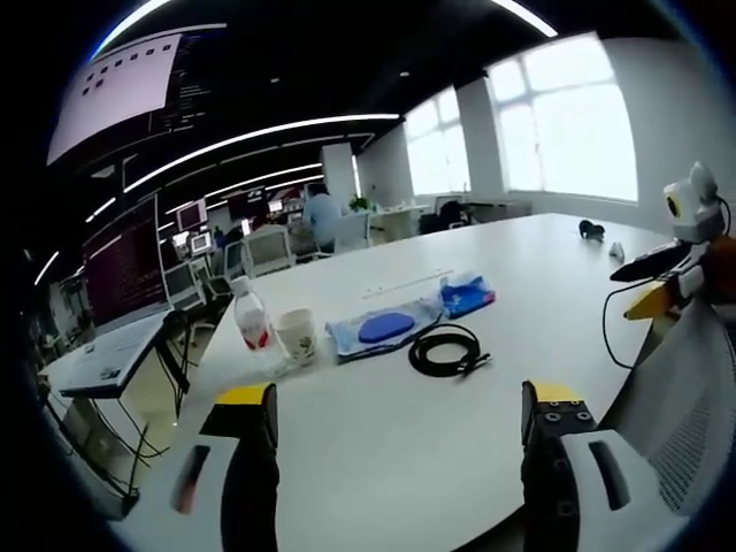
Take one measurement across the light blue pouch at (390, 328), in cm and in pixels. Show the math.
Actual size ≈ 20.5 cm
Endpoints: (334, 343), (441, 315)
Size in the image = sqrt((441 - 334)^2 + (343 - 315)^2) = 111 px
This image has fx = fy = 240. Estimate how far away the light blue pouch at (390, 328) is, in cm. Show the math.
Distance from the camera = focal length * actual size / size in the image = 240 * 20.5 / 111 = 44.3 cm
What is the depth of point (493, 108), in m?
2.298
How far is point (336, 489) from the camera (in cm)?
18.0
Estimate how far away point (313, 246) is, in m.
2.195
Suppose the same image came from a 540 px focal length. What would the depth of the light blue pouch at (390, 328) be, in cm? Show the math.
Distance from the camera = focal length * actual size / size in the image = 540 * 20.5 / 111 = 99.7 cm
